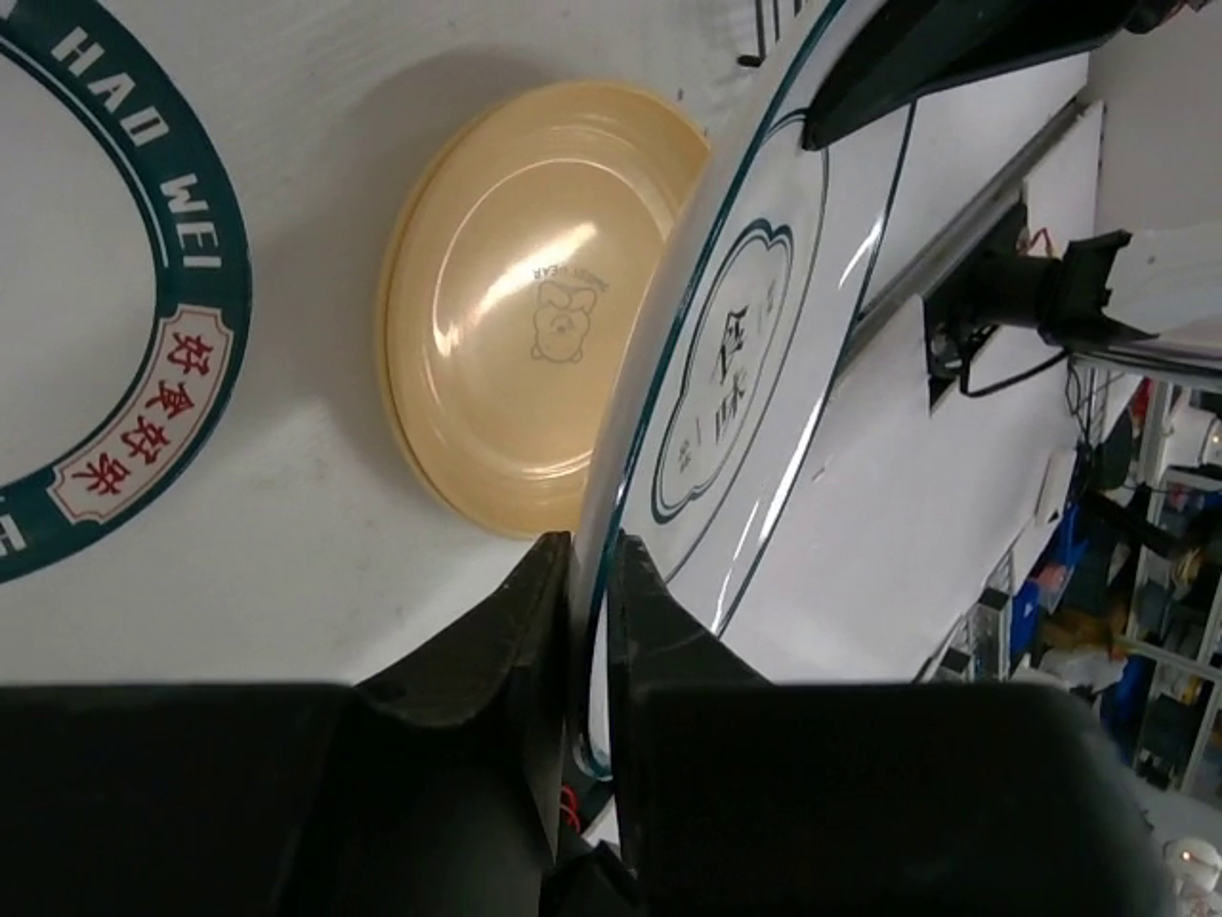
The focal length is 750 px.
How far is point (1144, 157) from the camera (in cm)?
78.0
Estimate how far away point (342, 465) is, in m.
0.300
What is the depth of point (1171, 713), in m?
2.697
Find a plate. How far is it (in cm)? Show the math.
Position in the image: (537, 234)
Edge pixels: (446, 499), (595, 82)
Size in pixels = sqrt((595 - 446)^2 + (499 - 82)^2) = 443 px
Real size: about 17.6 cm
Distance from the camera = focal length * real size / size in pixels = 750 * 17.6 / 443 = 29.8 cm
